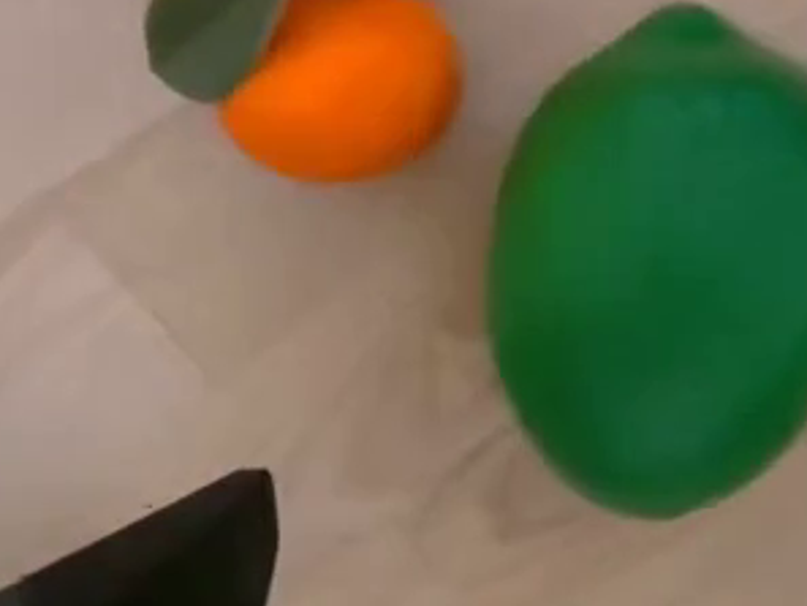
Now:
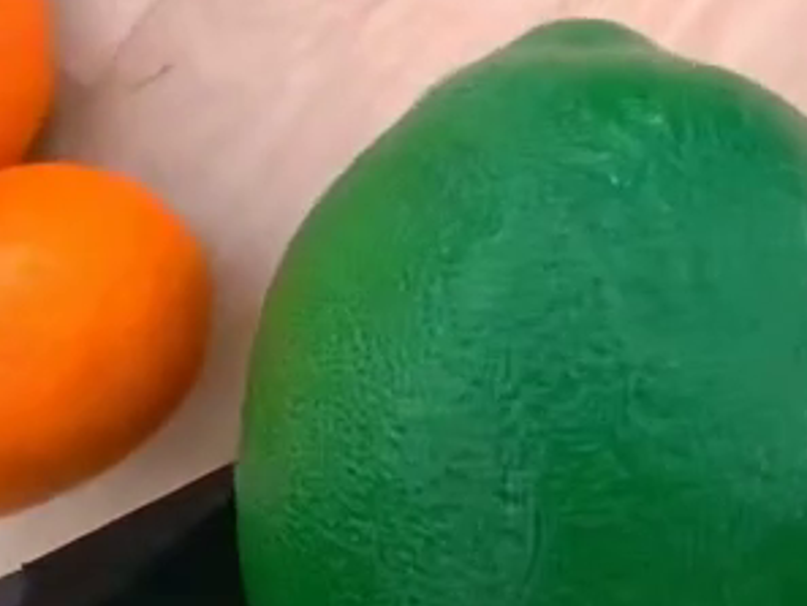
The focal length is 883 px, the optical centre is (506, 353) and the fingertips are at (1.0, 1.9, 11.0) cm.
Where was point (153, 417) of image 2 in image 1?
[420, 149]
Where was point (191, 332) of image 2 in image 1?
[446, 110]
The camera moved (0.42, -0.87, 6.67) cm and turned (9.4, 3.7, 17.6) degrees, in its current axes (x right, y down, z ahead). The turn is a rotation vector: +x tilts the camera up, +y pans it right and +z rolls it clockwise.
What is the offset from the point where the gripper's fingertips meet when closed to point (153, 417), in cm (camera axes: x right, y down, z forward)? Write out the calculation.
In image 1: (420, 149)
Lens distortion: small
Without the rotation = (420, 149) rotated by (-9.4, -3.7, -17.6) degrees = (330, 337)
Disparity in x = 330 - 153 = 177 px
Pixels from centre = 330 - 506 = -176 px
Depth = (focal length × move right - pixels from centre × move ahead) / disparity = (883 × 0.42 - (-176) × 6.67) / 177 = (370.86 - (-1173.92)) / 177 = 1544.78 / 177 = 8.7 cm
Right of the camera = (x - centre x) × depth / focal length = (153 - 506) × 8.7 / 883 = -3.5 cm
Down from the camera = (y - centre y) × depth / focal length = (417 - 353) × 8.7 / 883 = 0.6 cm
From the fingertips = (right, down, depth) - fingertips = (-3.5, 0.6, 8.7) - (1.0, 1.9, 11.0) = (-4.5, -1.3, -2.3) cm
If I closed now, would that point be between the fingertips? no
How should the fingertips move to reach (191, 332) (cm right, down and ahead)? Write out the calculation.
In image 1: (446, 110)
Lens distortion: small
Without the rotation = (446, 110) rotated by (-9.4, -3.7, -17.6) degrees = (344, 294)
Disparity in x = 344 - 191 = 153 px
Pixels from centre = 344 - 506 = -162 px
Depth = (focal length × move right - pixels from centre × move ahead) / disparity = (883 × 0.42 - (-162) × 6.67) / 153 = (370.86 - (-1080.54)) / 153 = 1451.4 / 153 = 9.5 cm
Right of the camera = (x - centre x) × depth / focal length = (191 - 506) × 9.5 / 883 = -3.4 cm
Down from the camera = (y - centre y) × depth / focal length = (332 - 353) × 9.5 / 883 = -0.2 cm
From the fingertips = (right, down, depth) - fingertips = (-3.4, -0.2, 9.5) - (1.0, 1.9, 11.0) = (-4.4, -2.1, -1.5) cm
If I closed now, would that point be between the fingertips? no
